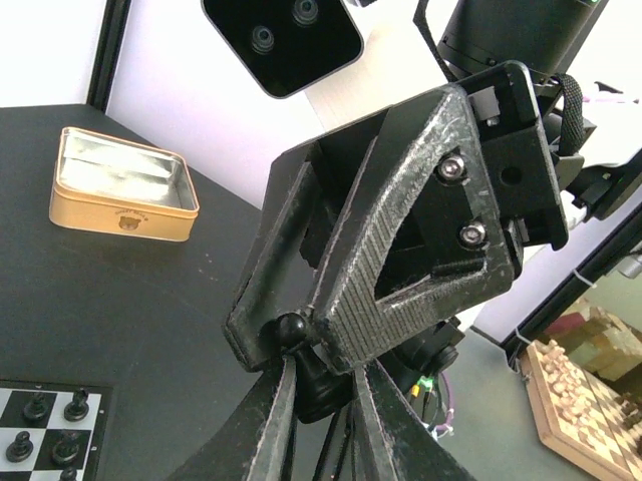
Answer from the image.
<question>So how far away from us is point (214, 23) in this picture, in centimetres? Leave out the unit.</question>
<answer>12.9</answer>
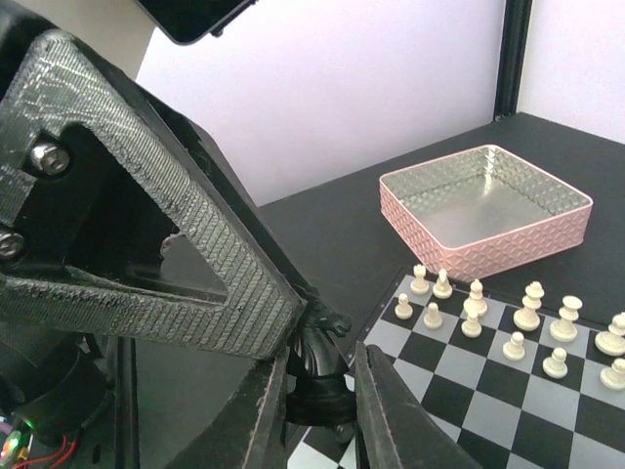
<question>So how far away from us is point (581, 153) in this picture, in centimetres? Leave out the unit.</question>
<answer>55.1</answer>
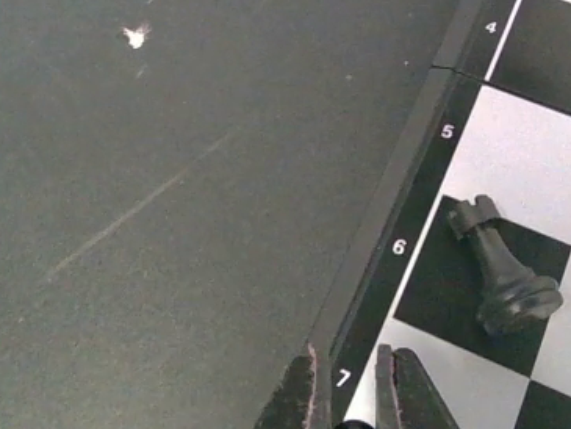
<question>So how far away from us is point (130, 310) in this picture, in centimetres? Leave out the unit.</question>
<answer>15.7</answer>
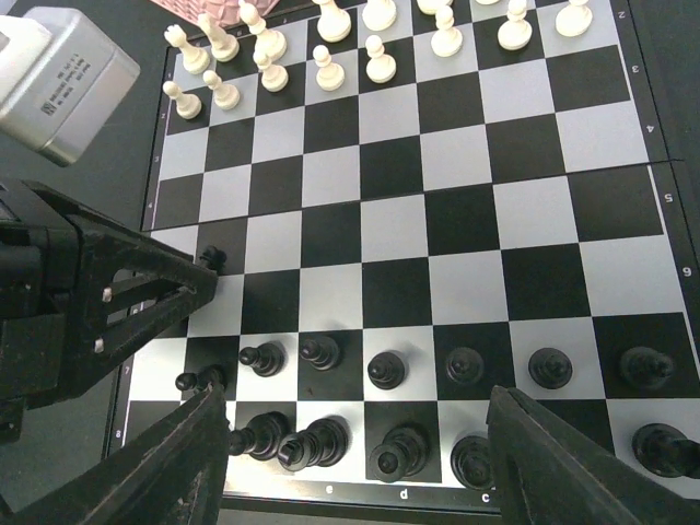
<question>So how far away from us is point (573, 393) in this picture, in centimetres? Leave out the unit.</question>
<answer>16.4</answer>
